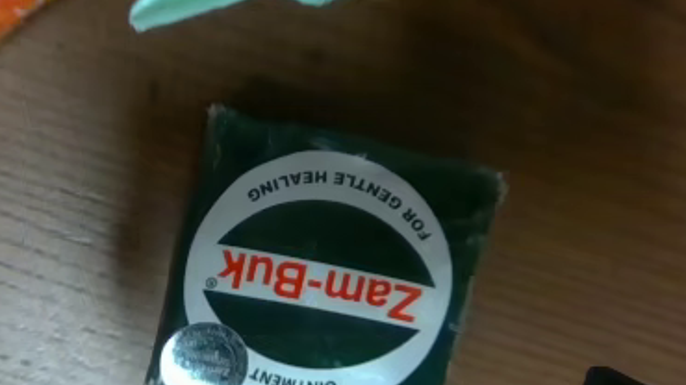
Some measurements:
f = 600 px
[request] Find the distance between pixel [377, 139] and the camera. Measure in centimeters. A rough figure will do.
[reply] 15 cm
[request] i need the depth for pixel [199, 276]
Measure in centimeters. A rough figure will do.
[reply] 12 cm
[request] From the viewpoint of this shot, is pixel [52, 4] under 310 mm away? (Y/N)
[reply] Y
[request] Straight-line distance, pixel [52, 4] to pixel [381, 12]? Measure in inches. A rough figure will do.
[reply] 3 in
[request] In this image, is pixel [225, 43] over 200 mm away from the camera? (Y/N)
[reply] N
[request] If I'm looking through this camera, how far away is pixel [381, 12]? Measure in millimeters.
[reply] 146 mm
